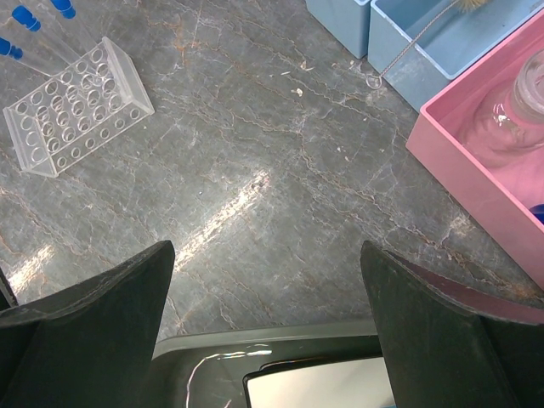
Question: Which of the pink bin at pixel (497,197) and the bristle brush at pixel (375,81) has the smaller distance to the fingertips?
Answer: the pink bin

Question: Need the left-right offset of the blue cap at pixel (21,16) wrt the fingertips. [centimeters]
Answer: left 19.8cm

Question: Please report the distance between the lens and the blue cap at pixel (21,16). [centimeters]
Answer: 26.7cm

